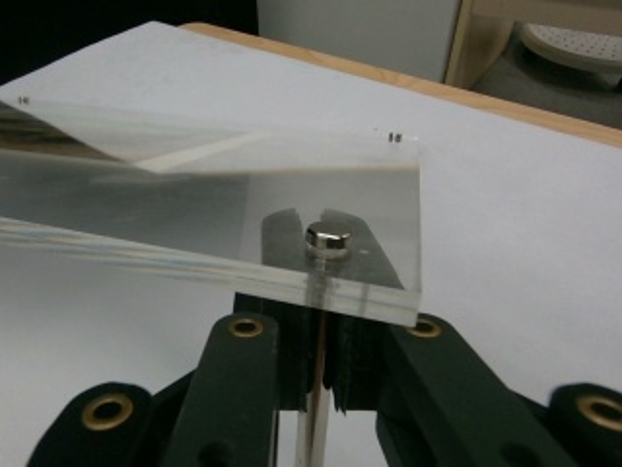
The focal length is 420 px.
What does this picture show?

A black gripper is at the edge of a clear, see-through panel with a shiny silver metal piece on it, above a white surface with a wooden edge.

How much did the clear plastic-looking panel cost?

The photo doesn't show what the clear panel cost, so I can't tell.

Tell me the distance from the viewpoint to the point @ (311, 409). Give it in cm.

Depth: 8.8 cm.

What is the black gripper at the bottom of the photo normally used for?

Grasping and holding objects.

